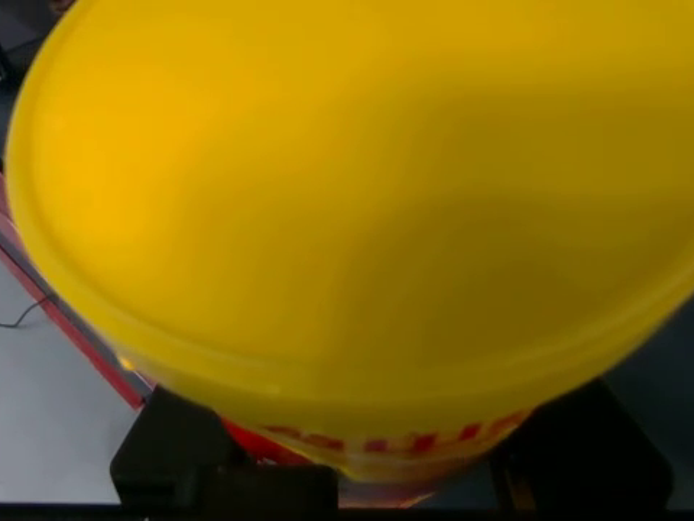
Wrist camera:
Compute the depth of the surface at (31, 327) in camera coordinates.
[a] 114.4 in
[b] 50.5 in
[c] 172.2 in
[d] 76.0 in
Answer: b
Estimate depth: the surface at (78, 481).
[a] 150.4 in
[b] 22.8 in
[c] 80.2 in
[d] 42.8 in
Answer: d
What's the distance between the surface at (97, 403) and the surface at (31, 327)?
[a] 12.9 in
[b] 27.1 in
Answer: a
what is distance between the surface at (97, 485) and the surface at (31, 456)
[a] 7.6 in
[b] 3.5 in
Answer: a
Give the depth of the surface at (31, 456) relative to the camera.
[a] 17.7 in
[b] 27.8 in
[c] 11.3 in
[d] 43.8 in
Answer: d
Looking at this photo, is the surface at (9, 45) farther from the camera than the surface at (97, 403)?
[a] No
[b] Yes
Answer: a
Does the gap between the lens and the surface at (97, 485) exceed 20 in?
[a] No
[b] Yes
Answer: b
